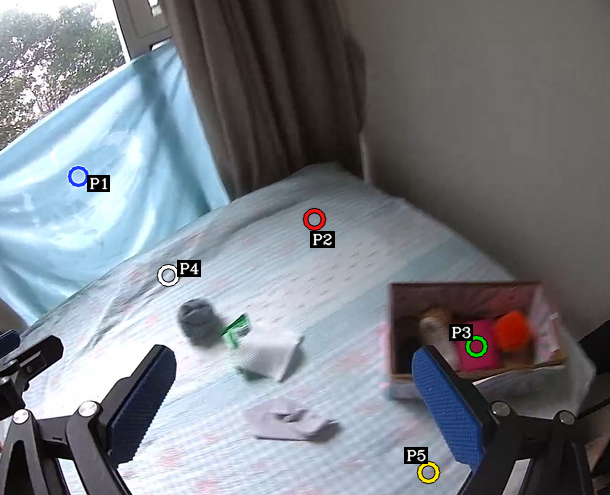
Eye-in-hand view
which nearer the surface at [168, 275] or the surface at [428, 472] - The surface at [428, 472].
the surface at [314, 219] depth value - 785 millimeters.
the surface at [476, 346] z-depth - 389 millimeters.
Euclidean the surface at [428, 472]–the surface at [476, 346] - 225 millimeters.
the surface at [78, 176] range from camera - 758 millimeters.
